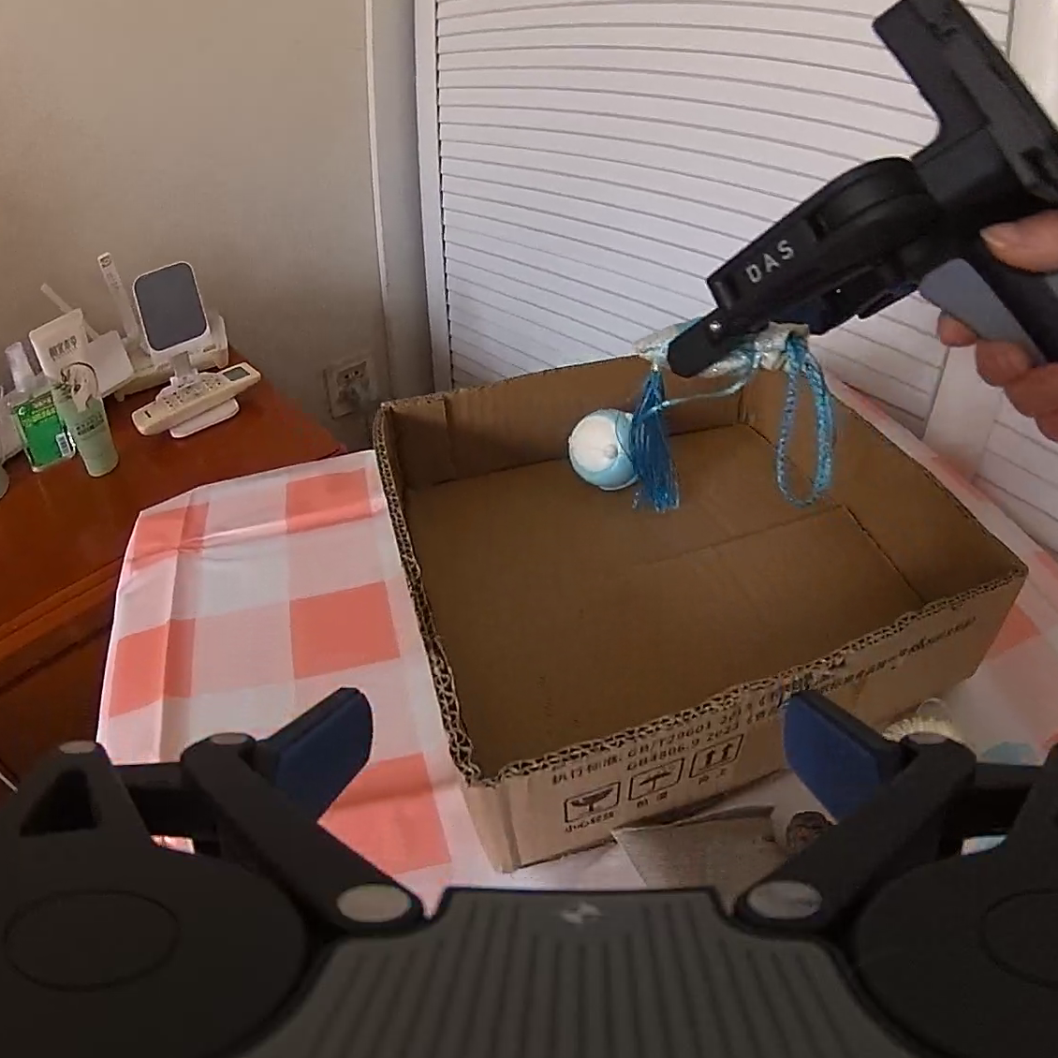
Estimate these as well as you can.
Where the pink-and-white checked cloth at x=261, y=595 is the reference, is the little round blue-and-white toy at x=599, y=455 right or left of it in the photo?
right

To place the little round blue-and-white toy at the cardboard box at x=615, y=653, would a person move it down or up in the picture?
down

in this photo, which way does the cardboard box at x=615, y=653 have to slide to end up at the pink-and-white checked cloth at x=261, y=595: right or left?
left

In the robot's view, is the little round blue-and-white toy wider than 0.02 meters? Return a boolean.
true

